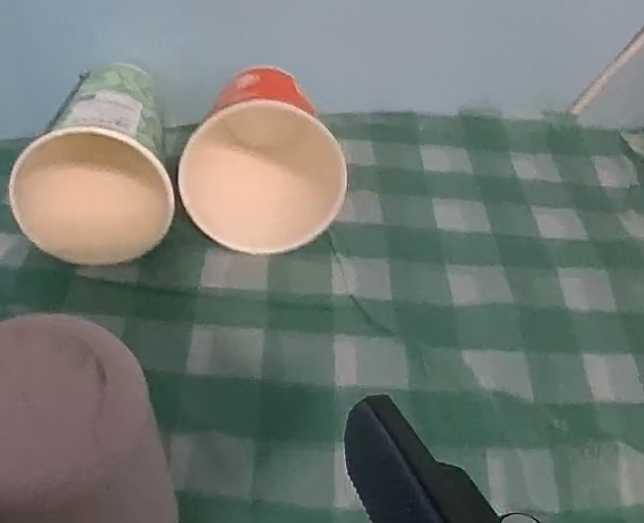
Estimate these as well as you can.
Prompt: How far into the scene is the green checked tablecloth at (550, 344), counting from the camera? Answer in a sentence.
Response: The green checked tablecloth at (550, 344) sits about 30.5 centimeters away.

